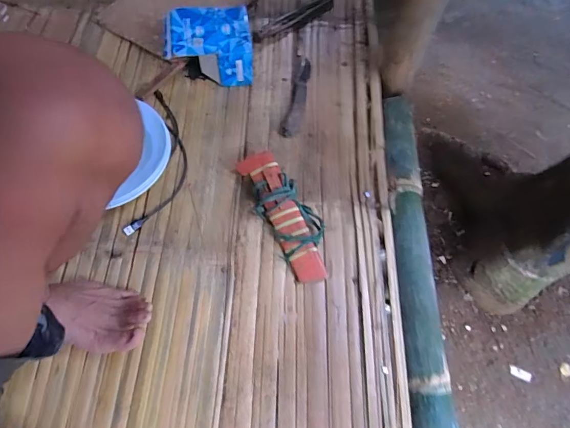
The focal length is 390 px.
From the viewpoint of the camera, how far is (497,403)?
1.248 meters

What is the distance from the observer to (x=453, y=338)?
50.71 inches

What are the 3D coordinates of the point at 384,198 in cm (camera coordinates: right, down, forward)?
(17.6, -2.8, 68.5)

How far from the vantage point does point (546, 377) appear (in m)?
1.292

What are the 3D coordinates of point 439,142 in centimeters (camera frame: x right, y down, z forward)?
(60.7, -28.0, 152.2)

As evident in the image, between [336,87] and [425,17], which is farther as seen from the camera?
[336,87]

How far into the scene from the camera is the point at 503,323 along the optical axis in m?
1.324

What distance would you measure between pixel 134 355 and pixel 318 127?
0.495 m

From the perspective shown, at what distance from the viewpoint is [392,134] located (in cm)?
75.8

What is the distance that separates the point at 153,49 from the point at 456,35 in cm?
156.5

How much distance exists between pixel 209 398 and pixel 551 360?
1.293m

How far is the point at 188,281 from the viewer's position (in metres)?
0.578

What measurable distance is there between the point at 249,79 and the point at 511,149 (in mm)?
1333

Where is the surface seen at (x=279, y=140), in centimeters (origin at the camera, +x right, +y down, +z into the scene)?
(-1.1, -13.6, 72.0)

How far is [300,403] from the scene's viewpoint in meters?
0.530

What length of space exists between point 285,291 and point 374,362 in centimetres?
16.3

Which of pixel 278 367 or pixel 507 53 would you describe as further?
pixel 507 53

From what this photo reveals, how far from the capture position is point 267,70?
801 millimetres

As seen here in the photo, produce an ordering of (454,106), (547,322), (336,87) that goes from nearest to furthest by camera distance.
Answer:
(336,87), (547,322), (454,106)

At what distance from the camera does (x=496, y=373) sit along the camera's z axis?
1273 mm

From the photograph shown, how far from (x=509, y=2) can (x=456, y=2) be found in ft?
1.084

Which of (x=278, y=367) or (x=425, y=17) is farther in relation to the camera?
(x=425, y=17)

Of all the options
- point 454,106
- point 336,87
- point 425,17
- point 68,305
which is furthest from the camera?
point 454,106
